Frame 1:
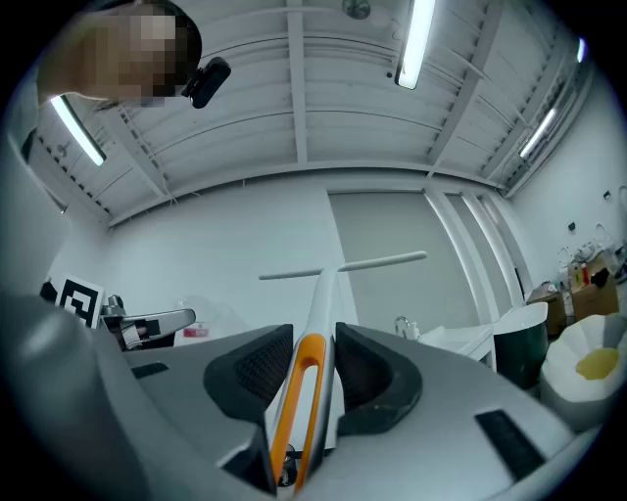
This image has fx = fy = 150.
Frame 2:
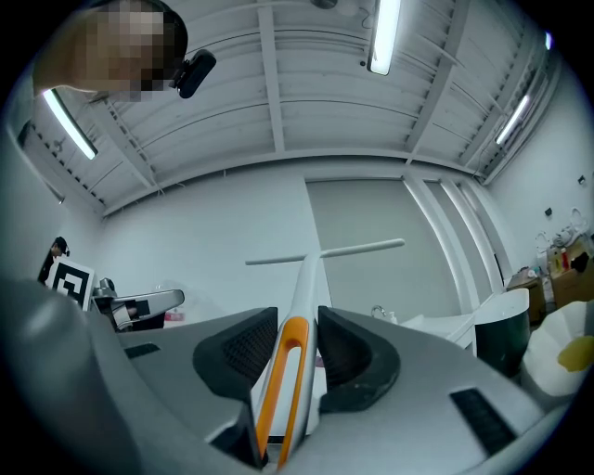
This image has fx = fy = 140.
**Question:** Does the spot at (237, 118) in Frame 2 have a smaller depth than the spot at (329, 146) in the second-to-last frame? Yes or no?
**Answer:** yes

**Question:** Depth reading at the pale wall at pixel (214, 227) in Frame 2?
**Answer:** 1.2 m

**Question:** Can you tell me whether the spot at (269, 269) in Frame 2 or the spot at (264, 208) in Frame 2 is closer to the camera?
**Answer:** the spot at (269, 269) in Frame 2

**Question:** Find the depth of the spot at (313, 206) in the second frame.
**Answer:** 1.5 m

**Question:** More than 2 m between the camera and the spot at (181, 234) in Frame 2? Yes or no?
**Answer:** no

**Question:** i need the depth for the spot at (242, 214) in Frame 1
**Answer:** 1.4 m

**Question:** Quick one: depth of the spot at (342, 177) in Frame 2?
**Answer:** 1.7 m

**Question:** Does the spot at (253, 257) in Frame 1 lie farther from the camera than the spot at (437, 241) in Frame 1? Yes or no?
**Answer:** no

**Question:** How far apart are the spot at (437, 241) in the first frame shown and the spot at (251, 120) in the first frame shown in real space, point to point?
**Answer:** 2.4 m

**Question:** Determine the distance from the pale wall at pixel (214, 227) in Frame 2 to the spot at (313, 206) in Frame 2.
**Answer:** 1.0 m

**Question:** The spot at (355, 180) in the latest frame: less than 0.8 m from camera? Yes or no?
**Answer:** no

